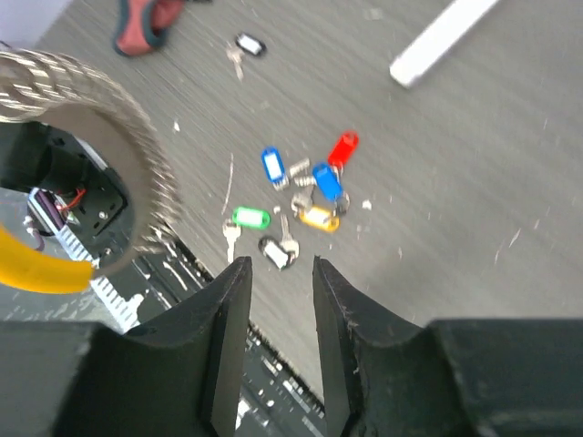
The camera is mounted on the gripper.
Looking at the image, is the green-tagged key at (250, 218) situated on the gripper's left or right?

left

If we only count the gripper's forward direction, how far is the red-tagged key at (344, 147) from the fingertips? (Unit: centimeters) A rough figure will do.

Still 25cm.

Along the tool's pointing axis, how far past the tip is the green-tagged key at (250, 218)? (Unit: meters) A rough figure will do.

Still 0.20m.

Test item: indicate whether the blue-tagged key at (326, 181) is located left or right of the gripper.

Right, I think.

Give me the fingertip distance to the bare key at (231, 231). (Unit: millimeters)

Distance is 300mm.

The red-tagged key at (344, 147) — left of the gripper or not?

No.

